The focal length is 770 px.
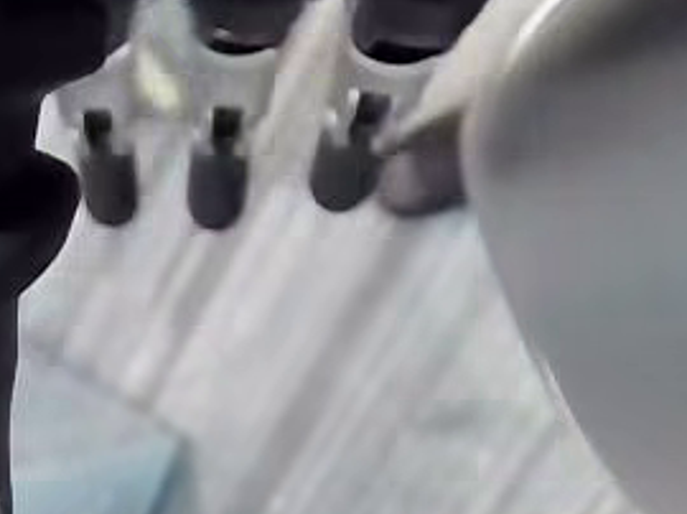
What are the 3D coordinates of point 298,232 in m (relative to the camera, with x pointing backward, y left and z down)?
(-0.630, 0.038, -0.019)

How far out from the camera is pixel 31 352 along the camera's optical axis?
2.188ft

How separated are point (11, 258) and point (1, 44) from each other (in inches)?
0.54

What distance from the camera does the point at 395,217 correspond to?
2.022 ft

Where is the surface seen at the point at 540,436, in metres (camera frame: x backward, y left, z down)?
(-0.589, -0.141, 0.133)

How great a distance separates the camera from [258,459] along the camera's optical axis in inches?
24.65

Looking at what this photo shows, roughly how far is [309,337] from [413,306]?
8.6 centimetres

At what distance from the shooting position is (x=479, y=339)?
600 millimetres

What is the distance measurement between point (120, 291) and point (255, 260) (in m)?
0.127

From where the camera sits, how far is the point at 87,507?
45.9 centimetres

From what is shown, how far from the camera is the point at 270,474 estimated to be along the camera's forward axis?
62.4 centimetres

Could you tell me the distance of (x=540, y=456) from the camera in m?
0.588

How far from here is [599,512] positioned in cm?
57.9

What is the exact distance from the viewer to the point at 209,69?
132 millimetres

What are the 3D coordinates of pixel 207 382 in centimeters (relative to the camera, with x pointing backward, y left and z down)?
(-63.7, 11.6, 10.7)
